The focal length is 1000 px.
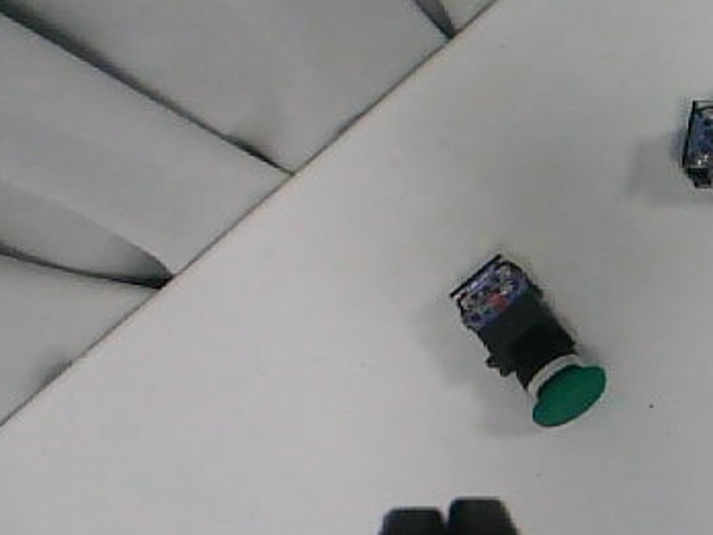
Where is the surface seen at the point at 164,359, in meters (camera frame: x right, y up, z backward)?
(-0.103, -0.050, -0.566)

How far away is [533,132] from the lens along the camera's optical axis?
50.8cm

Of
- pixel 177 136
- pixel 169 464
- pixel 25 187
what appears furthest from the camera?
pixel 169 464

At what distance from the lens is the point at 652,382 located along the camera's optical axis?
0.450 m

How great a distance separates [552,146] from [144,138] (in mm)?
197

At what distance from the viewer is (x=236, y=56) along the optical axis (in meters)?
0.458

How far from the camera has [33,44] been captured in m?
0.387

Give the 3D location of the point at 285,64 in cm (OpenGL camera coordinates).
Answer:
(-3.3, 9.6, -48.0)

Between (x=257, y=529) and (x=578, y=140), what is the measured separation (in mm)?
254

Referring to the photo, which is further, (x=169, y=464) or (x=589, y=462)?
(x=169, y=464)

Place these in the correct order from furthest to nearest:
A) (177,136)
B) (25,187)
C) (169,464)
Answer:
(169,464) → (177,136) → (25,187)

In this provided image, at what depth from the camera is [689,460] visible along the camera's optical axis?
434 millimetres

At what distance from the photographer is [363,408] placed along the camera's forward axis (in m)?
0.510

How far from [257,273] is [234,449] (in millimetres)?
95

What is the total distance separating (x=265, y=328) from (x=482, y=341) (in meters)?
0.133

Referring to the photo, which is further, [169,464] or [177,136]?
[169,464]

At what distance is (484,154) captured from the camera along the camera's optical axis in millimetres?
518

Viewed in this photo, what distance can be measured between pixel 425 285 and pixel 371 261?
0.035 meters

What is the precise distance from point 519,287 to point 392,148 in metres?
0.123

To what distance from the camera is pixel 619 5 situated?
504mm

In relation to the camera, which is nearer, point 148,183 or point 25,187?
point 25,187

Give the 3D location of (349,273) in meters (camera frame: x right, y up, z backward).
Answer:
(-0.004, -0.003, -0.536)

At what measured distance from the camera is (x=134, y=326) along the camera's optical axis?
580 mm
